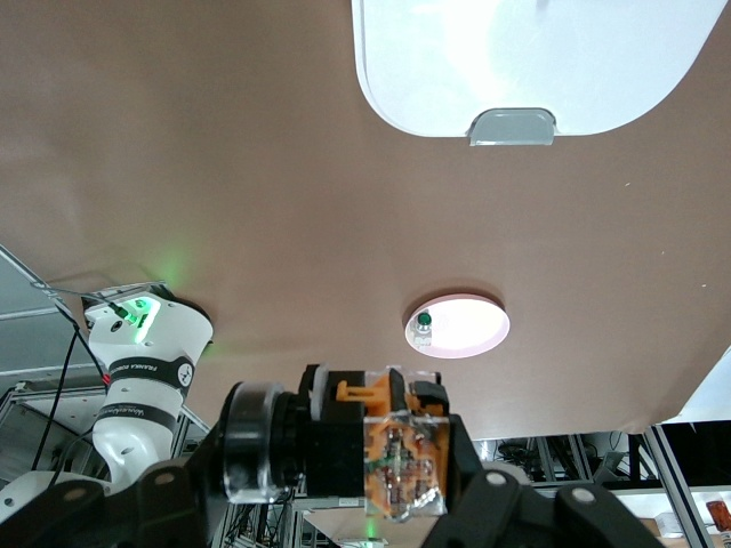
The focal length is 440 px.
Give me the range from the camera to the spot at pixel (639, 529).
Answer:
About 0.09 metres from the camera.
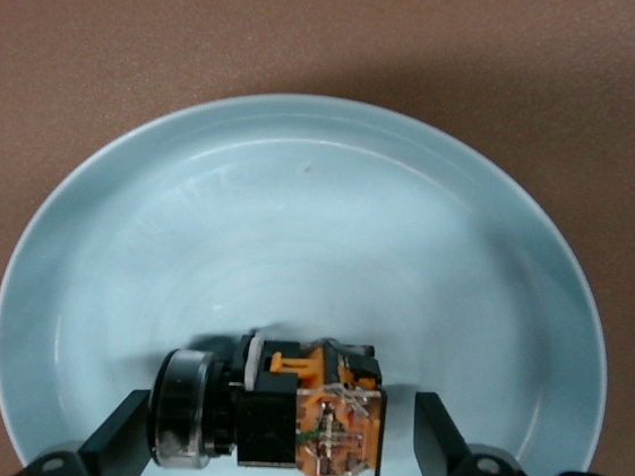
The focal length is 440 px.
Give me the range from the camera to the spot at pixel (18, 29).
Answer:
About 0.13 metres from the camera.
